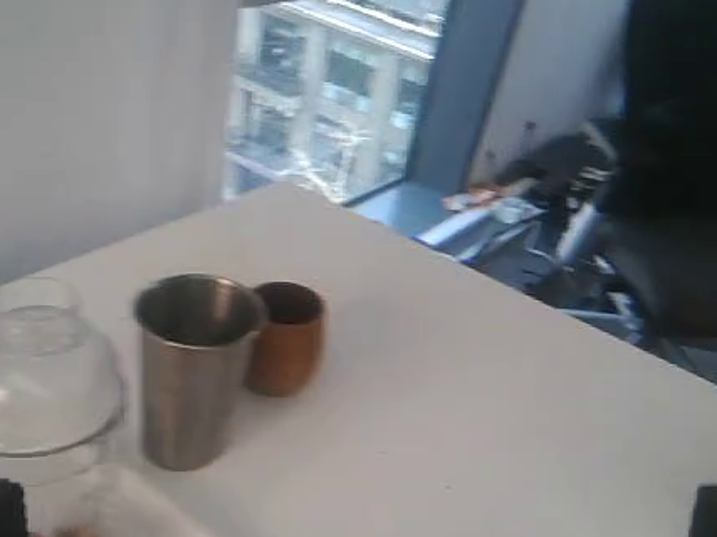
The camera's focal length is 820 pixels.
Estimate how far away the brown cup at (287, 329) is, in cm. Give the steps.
Physical span: about 9.6 cm
Endpoints: (282, 397), (291, 283)
Apparent span = sqrt((291 - 282)^2 + (397 - 283)^2) = 114 px
Distance = focal length * physical span / apparent span = 820 * 9.6 / 114 = 69.1 cm
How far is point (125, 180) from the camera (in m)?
0.898
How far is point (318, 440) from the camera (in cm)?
66.0
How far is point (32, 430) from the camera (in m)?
0.390
